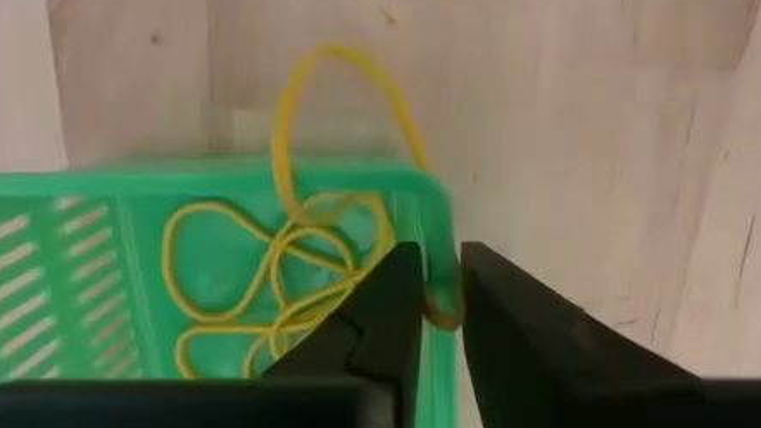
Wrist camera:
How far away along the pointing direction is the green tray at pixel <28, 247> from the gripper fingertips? 3.6 centimetres
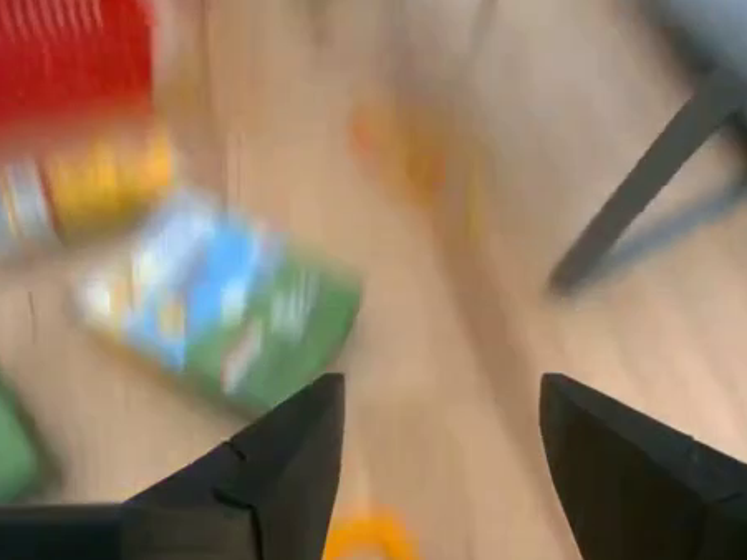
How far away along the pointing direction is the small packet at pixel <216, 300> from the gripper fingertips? 11.5 centimetres
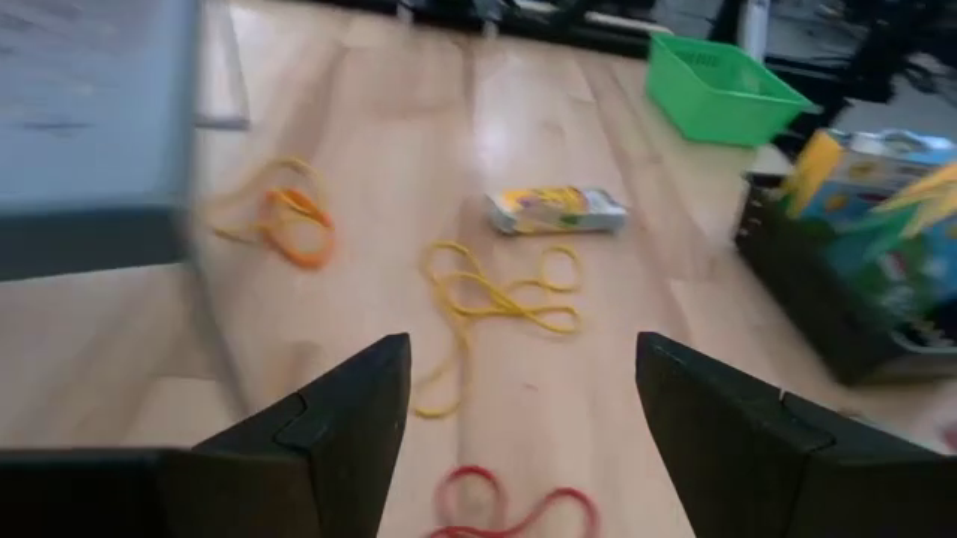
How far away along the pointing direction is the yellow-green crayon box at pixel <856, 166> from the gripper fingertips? 19.3 centimetres
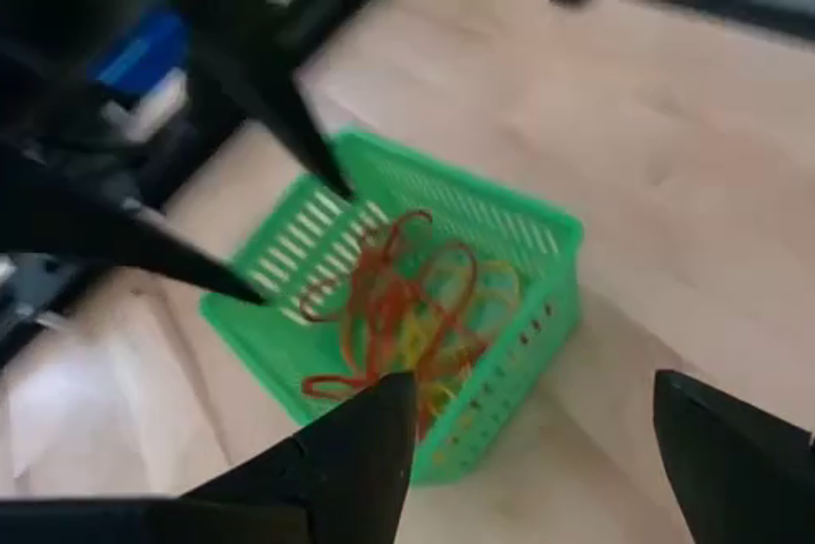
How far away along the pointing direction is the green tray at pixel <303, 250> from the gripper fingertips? 17.2 centimetres
